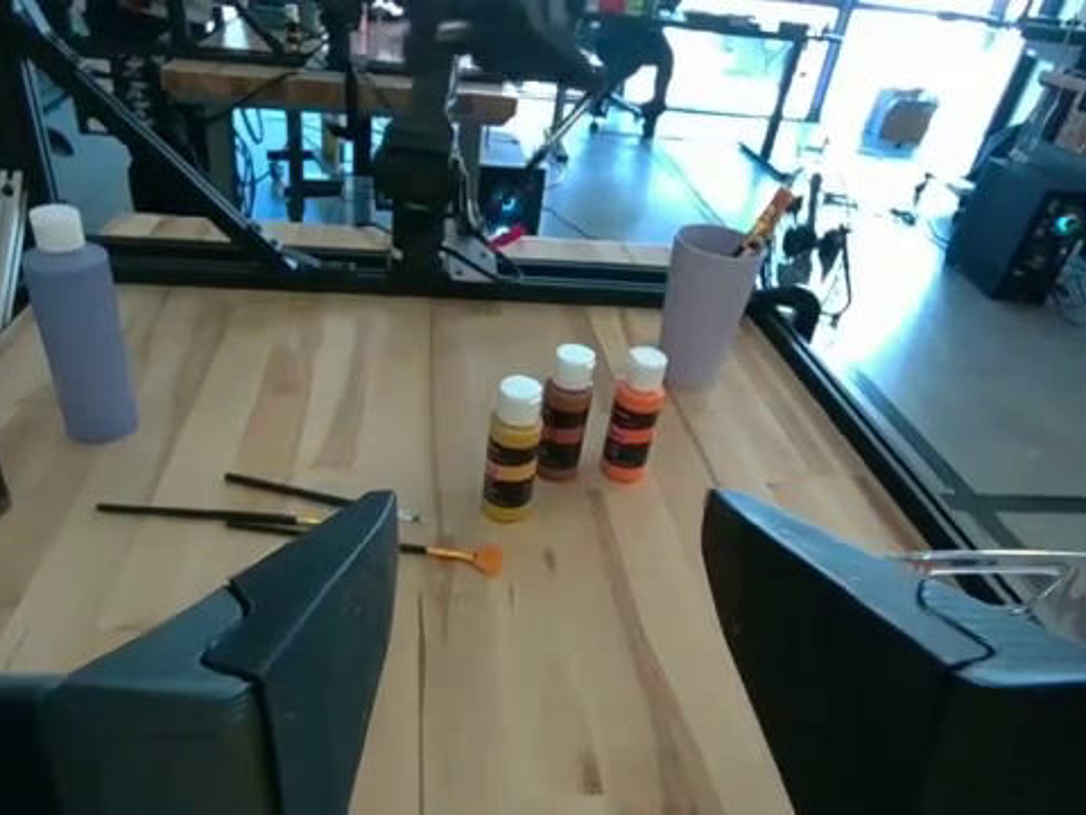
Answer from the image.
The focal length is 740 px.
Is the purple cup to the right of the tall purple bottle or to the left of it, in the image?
right
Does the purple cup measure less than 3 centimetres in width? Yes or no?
No.
